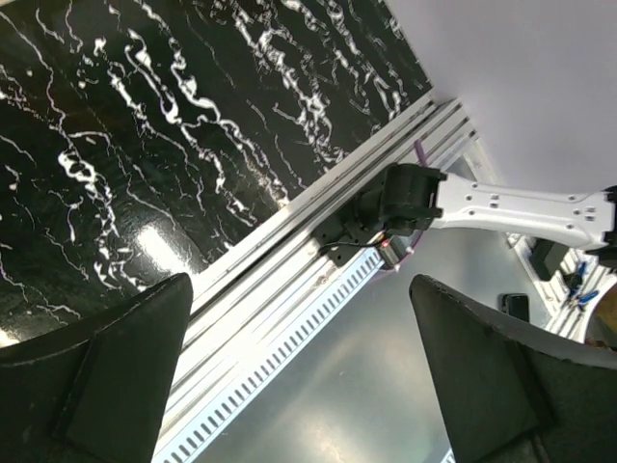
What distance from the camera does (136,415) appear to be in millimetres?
99

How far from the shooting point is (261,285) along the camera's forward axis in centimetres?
51.0

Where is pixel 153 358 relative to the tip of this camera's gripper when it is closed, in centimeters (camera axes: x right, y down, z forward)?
(-4.4, 1.7, -3.9)

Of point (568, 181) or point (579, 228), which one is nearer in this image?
point (579, 228)

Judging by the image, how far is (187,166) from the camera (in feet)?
1.56

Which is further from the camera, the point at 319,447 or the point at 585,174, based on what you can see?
the point at 585,174

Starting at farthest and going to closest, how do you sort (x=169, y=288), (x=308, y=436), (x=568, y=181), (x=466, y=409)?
(x=568, y=181)
(x=308, y=436)
(x=169, y=288)
(x=466, y=409)

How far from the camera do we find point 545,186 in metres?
0.71

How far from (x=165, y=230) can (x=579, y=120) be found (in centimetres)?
65.3

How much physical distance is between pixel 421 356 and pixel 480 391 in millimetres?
578

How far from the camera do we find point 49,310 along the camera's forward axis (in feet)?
1.31

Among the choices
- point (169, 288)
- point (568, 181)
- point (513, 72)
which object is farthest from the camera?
point (568, 181)

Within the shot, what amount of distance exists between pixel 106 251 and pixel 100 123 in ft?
0.49

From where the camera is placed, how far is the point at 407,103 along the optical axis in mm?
660

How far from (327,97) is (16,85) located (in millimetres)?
391

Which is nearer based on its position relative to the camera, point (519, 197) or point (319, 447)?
point (519, 197)

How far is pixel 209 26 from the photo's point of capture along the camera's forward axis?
19.81 inches

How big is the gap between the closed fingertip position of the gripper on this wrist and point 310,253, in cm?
39.8

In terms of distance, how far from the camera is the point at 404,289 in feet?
2.04

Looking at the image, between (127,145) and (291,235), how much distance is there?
0.24m

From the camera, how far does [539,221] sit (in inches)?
17.03

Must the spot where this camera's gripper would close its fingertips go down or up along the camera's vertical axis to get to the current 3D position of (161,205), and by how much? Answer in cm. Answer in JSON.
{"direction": "up", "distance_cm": 5.5}

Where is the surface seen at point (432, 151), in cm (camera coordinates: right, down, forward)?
(22.1, -15.0, 67.7)

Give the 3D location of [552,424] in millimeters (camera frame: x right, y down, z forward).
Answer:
(44, 34, 67)

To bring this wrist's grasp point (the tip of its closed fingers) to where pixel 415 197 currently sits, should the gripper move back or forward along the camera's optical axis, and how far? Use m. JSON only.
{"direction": "forward", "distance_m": 0.313}

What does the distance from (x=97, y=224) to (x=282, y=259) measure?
233 mm

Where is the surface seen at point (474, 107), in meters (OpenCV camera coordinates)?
(0.312, -0.241, 0.707)
